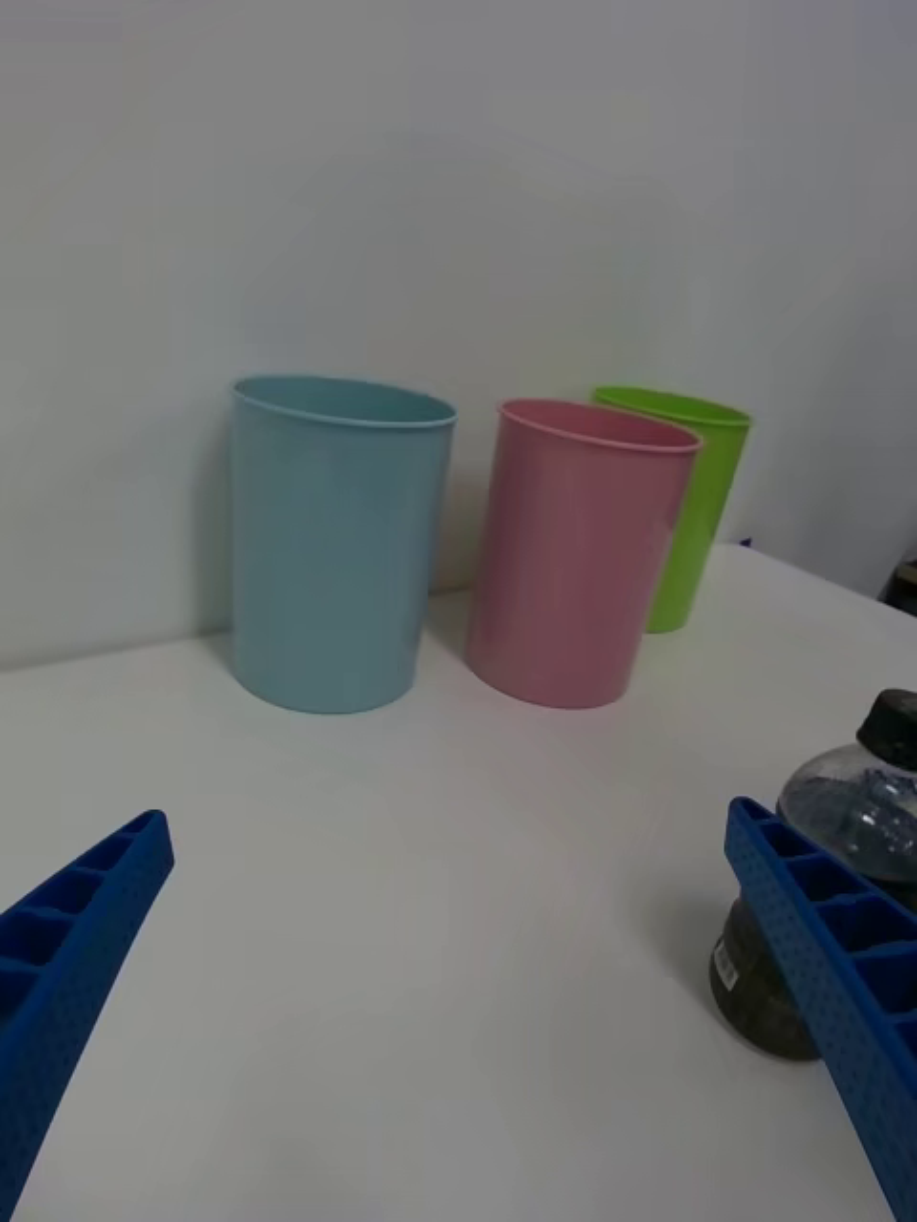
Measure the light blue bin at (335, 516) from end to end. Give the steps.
Actual span: about 24.7 cm
Edges: (314, 712), (347, 381)
Span in the image = sqrt((347 - 314)^2 + (712 - 381)^2) = 333 px
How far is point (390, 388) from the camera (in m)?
0.56
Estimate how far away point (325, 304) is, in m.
0.55
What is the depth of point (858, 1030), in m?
0.09
